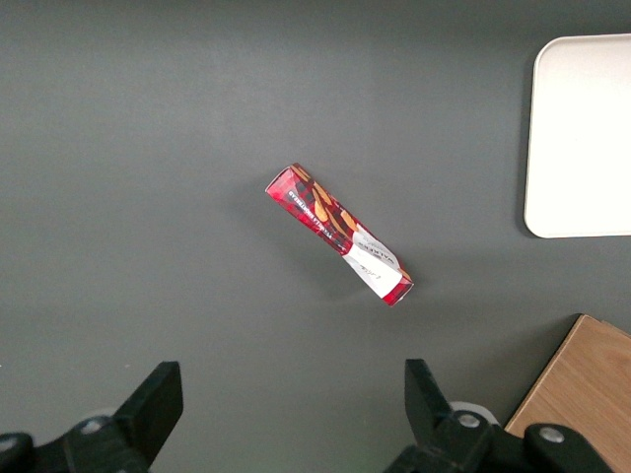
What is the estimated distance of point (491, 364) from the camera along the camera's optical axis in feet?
1.96

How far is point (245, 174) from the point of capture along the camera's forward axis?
0.55 m

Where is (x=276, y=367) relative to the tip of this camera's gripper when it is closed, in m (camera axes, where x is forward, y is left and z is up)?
(0.442, 0.054, -0.147)

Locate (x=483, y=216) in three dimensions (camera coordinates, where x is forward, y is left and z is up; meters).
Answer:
(0.550, -0.238, 0.037)

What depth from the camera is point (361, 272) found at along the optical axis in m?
0.46

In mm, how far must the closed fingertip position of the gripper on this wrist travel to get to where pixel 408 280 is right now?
334

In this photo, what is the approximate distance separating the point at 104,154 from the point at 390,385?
0.56m

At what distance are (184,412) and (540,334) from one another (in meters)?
0.58

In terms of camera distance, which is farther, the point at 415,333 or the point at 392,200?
the point at 415,333

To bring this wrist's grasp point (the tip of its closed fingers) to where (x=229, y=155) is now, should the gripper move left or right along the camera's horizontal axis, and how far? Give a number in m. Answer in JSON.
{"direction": "left", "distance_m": 0.114}

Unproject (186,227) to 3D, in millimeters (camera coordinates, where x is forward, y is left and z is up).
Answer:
(562, 194, 21)

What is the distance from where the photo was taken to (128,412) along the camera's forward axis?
114mm

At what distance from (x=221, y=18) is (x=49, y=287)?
1.548 ft

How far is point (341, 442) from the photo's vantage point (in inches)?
24.89

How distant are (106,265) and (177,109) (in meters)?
0.26

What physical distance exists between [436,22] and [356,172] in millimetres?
221

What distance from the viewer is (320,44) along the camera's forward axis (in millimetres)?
508

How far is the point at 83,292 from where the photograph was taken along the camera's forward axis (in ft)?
1.92

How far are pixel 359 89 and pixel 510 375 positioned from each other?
1.622 feet

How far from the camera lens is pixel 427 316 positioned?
58.4 centimetres

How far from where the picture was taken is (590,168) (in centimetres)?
52.9

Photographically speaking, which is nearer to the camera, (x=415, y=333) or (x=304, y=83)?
(x=304, y=83)

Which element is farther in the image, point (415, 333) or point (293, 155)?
point (415, 333)

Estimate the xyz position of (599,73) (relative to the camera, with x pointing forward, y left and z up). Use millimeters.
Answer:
(504, -373, 223)

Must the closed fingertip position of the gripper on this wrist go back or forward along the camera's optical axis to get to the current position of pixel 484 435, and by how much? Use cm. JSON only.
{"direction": "back", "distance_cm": 6.6}
